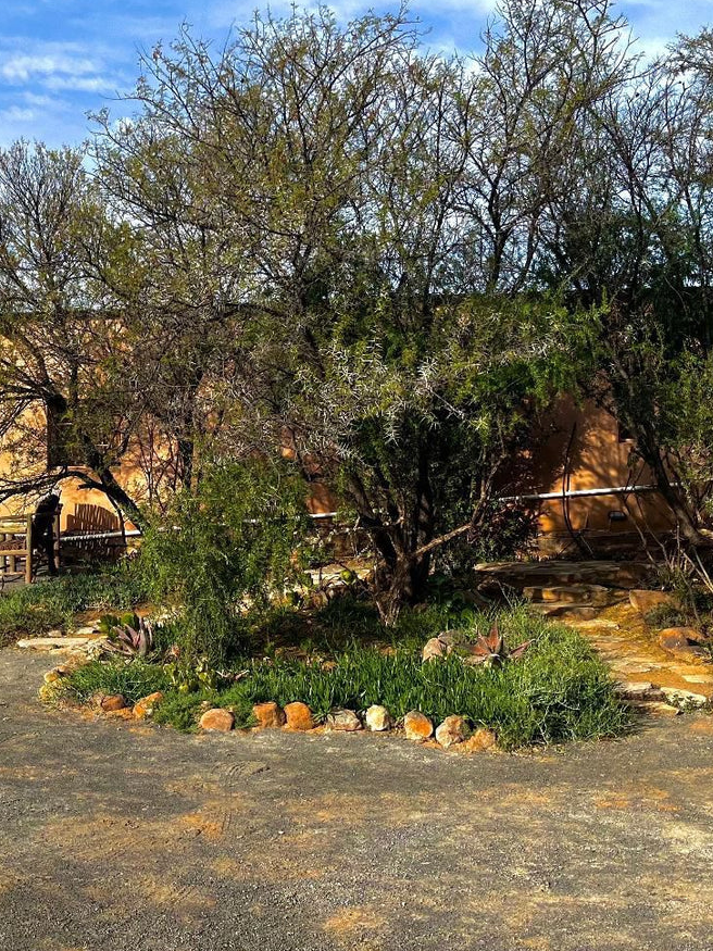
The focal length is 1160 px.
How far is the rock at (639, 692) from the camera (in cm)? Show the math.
Edges: (616, 690), (662, 690)
Real span ≈ 31.1 cm
Span in the image = 662 - 616 = 46 px
Distance = focal length * real span / span in the image = 1160 * 31.1 / 46 = 784.3 cm
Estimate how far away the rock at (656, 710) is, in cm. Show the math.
Edges: (638, 709), (680, 709)
Real span ≈ 27.5 cm
Span in the image = 680 - 638 = 42 px
Distance = focal length * real span / span in the image = 1160 * 27.5 / 42 = 759.5 cm
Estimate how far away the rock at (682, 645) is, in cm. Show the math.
Edges: (658, 639), (706, 654)
Real span ≈ 40.3 cm
Span in the image = sqrt((706 - 658)^2 + (654 - 639)^2) = 50 px
Distance = focal length * real span / span in the image = 1160 * 40.3 / 50 = 935.0 cm
